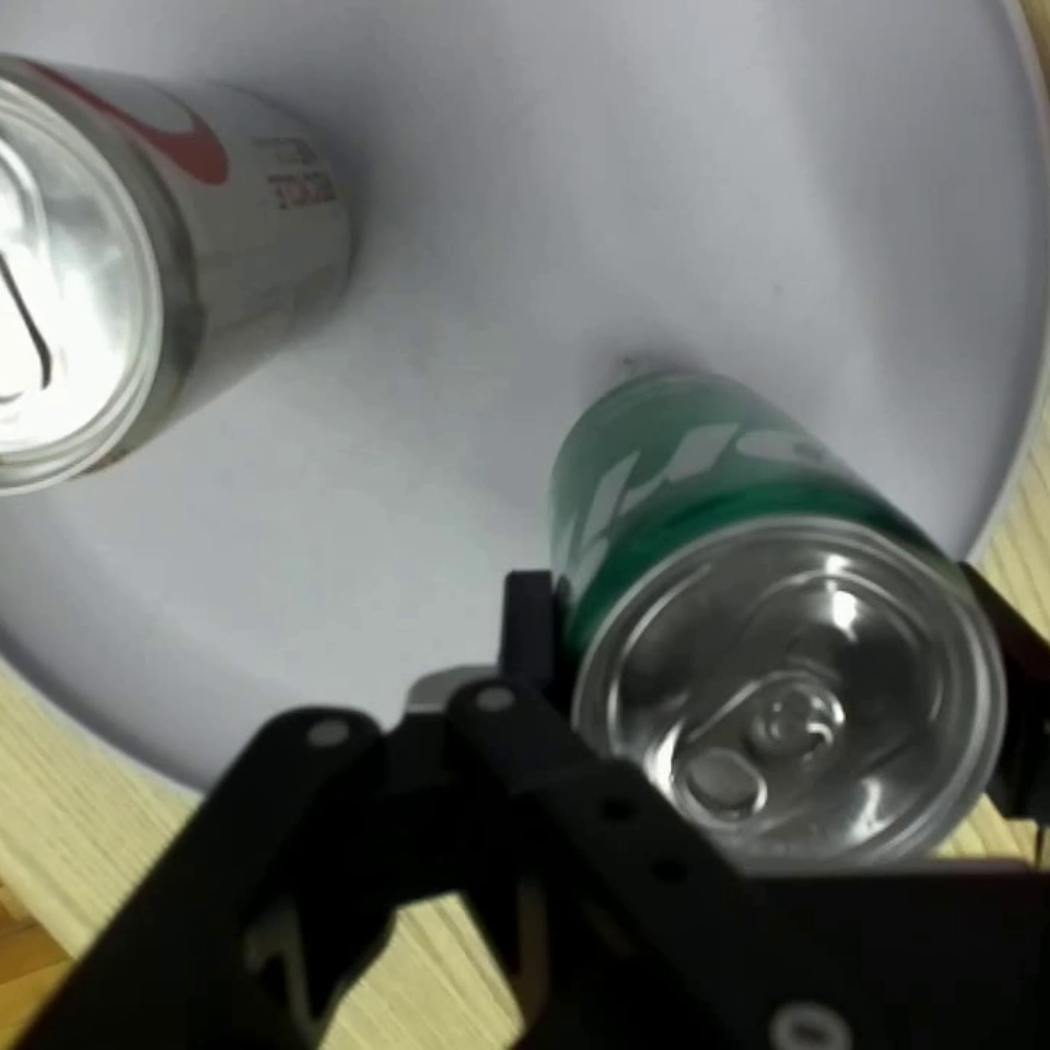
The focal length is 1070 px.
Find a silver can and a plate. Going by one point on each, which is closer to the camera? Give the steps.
Silver can: pixel (45, 238), depth ~ 13.3 cm
Plate: pixel (713, 184), depth ~ 22.9 cm
Compare the depths: 13.3 < 22.9
Closer to the camera: silver can
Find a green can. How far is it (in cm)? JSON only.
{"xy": [778, 636], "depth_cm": 13.7}
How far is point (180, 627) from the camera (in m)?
0.264
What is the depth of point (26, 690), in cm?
25.8
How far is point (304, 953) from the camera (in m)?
0.102
